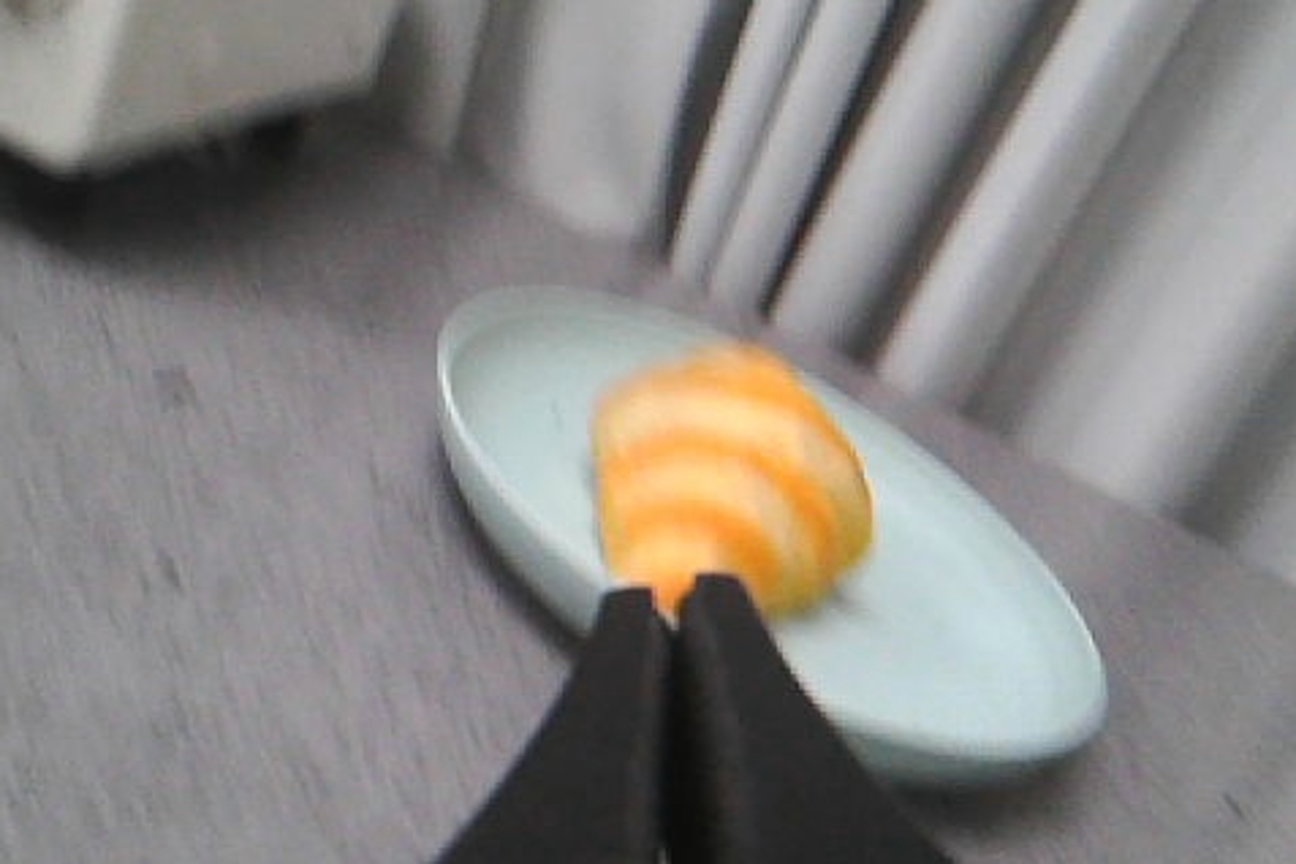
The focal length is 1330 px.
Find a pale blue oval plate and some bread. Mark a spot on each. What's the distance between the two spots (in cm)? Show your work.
Pale blue oval plate: at (949, 658), depth ~ 38.8 cm
Bread: at (724, 468), depth ~ 34.5 cm
Offset in the image plane ~ 9.0 cm
Depth offset = 38.8 - 34.5 = 4.3 cm
Total distance = sqrt(offset in the image plane**2 + depth offset**2) = sqrt(9.0**2 + 4.3**2) = 10.0 cm
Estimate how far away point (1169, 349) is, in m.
0.629
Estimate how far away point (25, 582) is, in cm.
25.3
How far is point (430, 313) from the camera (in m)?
0.454
